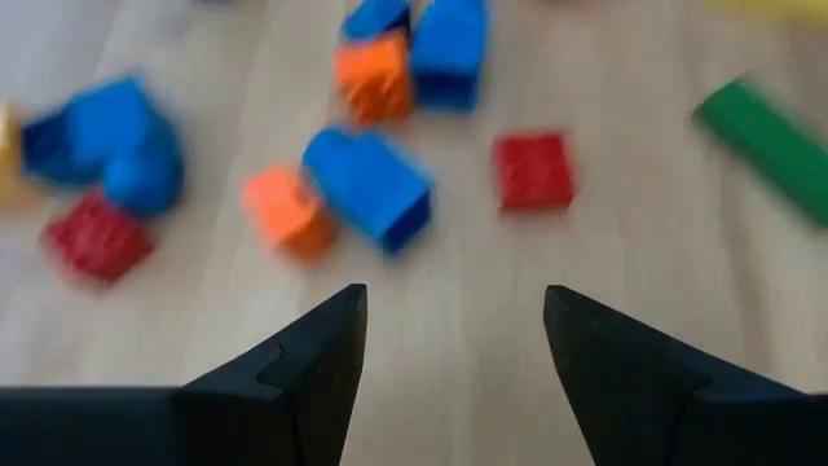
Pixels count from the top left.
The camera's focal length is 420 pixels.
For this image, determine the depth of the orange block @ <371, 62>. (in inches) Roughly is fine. Somewhere near 7 in.
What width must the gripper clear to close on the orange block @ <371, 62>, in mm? I'd estimate 33 mm.
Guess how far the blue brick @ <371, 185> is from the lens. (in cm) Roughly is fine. About 17 cm from the camera.
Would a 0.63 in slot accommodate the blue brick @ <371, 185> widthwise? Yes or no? No.
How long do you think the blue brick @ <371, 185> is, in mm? I make the blue brick @ <371, 185> about 60 mm.
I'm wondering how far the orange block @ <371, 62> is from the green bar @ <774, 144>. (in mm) Around 181 mm, point to point.
